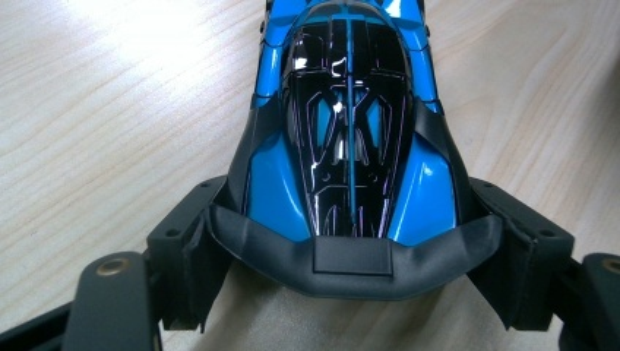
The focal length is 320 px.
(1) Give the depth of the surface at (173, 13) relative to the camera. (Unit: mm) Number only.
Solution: 167
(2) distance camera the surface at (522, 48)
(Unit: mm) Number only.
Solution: 153
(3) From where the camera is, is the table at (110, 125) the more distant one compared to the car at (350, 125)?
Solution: Yes
